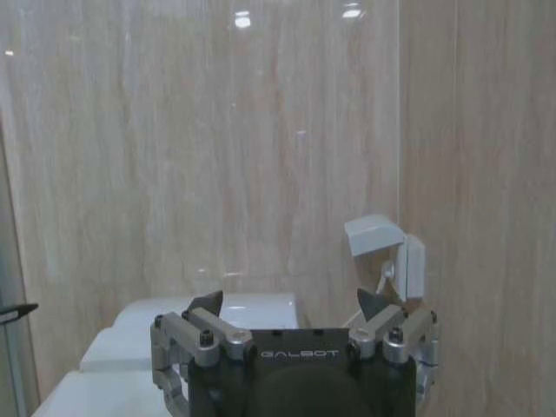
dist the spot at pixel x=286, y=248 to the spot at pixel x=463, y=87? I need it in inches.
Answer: about 18.0 in
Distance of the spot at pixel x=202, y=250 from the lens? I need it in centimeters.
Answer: about 75.4 cm
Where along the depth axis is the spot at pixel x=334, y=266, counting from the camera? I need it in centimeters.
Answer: about 72.8 cm
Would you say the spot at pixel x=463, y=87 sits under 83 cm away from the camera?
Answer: yep
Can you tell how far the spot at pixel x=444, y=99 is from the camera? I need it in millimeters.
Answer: about 494 mm
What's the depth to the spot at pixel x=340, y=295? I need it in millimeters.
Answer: about 732 mm
